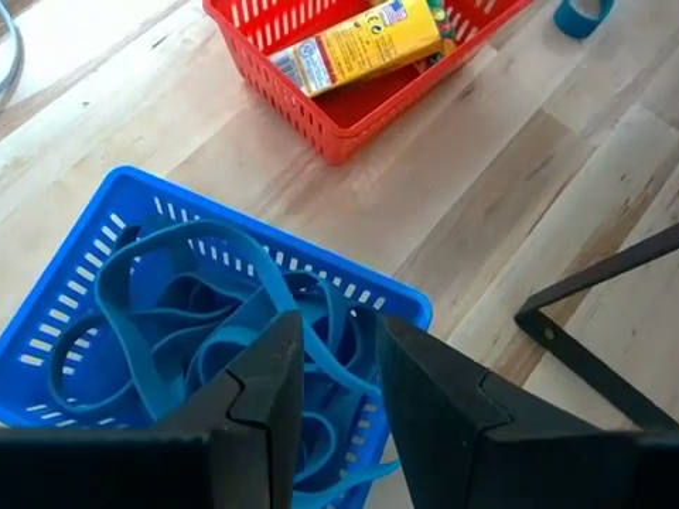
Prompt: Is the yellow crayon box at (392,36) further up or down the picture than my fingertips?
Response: In the picture, the yellow crayon box at (392,36) appears further up.

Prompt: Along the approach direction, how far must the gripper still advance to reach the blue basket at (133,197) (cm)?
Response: Roughly 10.8 centimeters ahead of the tips.

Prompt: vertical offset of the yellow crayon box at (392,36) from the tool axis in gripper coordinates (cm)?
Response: Go 8.5 centimeters up.

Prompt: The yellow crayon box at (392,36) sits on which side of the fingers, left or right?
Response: Going by the photo, right.

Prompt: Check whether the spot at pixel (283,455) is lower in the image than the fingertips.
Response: Yes.

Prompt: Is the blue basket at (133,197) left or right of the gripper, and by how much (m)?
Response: 0.084 meters to the left, approximately.

